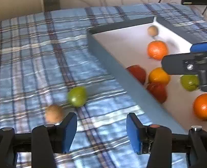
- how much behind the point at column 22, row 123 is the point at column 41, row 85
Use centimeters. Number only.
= 5
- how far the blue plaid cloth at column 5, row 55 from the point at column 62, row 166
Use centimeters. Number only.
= 26
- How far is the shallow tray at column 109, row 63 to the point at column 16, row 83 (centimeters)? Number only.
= 16
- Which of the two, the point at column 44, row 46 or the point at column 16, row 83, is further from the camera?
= point at column 44, row 46
